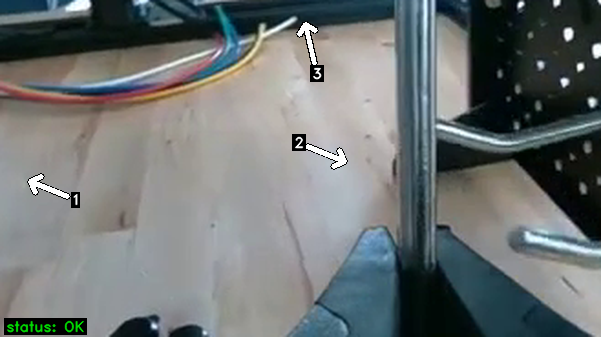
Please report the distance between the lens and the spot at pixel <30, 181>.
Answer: 0.421 m
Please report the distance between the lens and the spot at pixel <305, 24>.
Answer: 0.671 m
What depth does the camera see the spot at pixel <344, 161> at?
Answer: 0.410 m
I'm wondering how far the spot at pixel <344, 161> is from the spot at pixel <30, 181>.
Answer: 0.215 m
